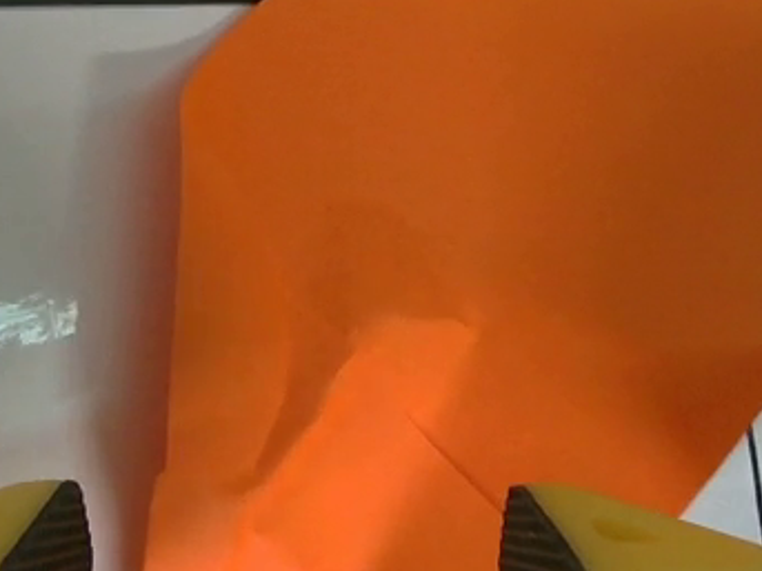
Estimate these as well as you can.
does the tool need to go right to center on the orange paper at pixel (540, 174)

yep

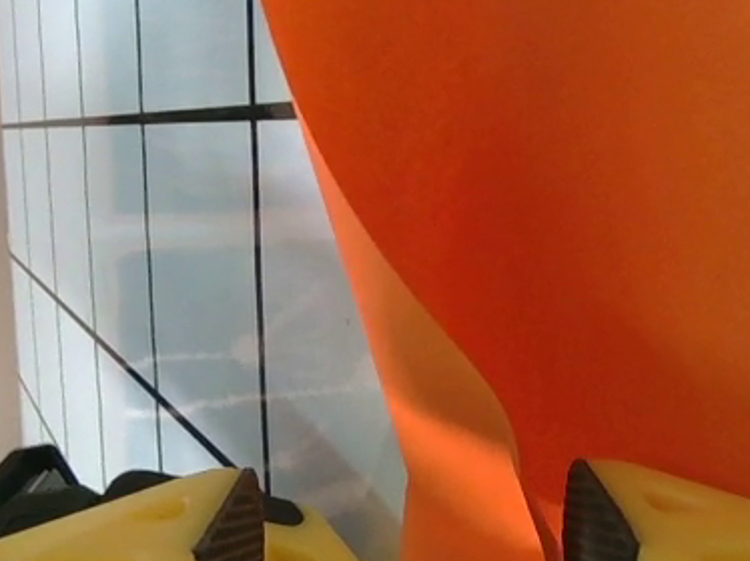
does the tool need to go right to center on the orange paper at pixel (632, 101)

yep

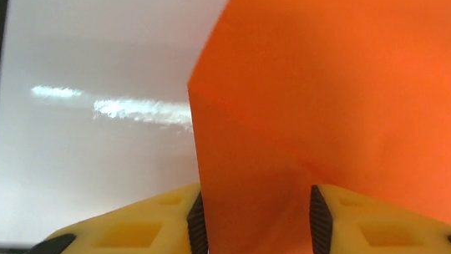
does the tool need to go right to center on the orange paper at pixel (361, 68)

yep

